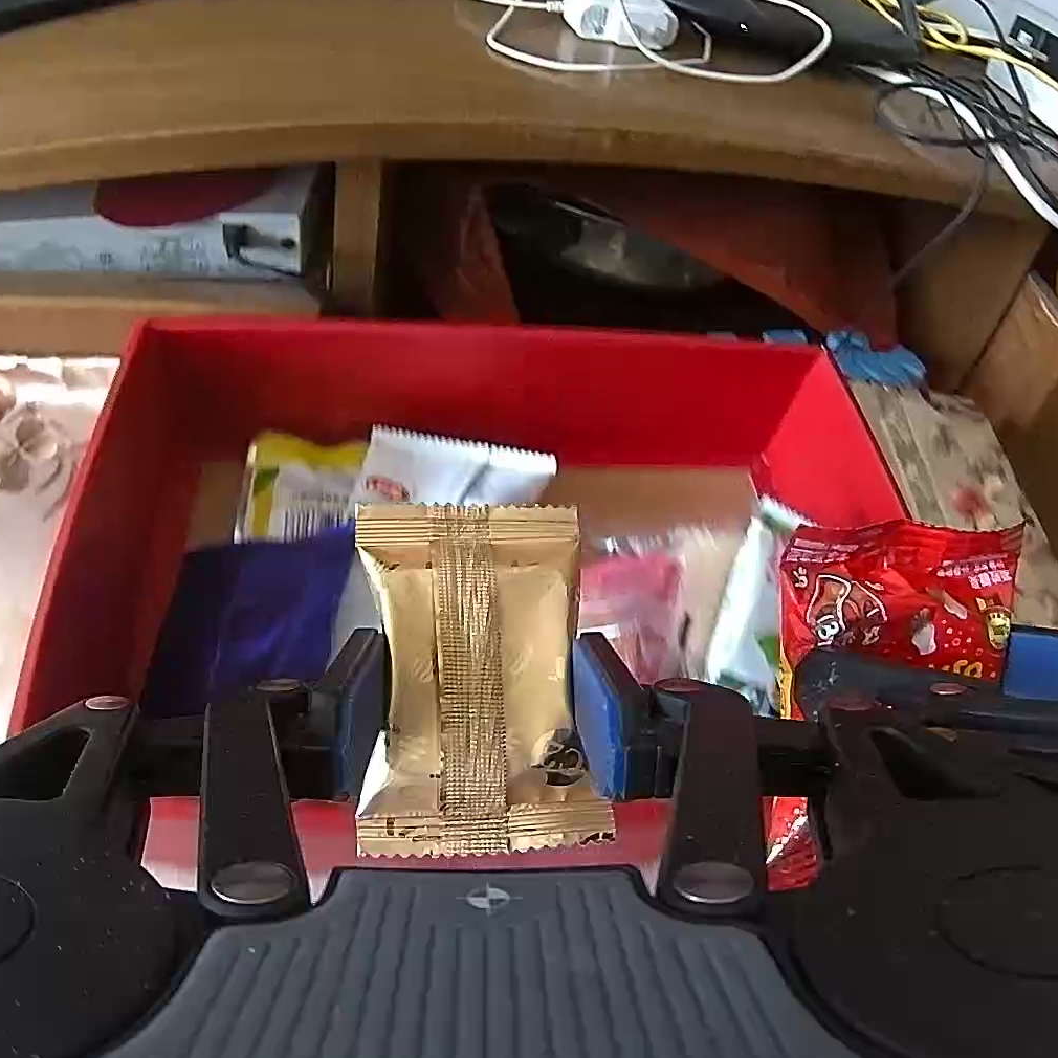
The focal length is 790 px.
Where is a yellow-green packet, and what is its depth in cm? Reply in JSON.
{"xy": [296, 488], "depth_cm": 30.4}
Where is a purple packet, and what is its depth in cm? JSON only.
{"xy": [255, 603], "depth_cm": 24.6}
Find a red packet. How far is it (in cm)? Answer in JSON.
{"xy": [899, 593], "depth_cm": 16.4}
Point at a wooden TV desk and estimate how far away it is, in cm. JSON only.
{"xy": [281, 69], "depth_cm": 30.7}
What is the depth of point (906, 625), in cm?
16.2
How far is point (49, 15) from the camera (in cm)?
36.6
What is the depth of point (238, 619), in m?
0.243
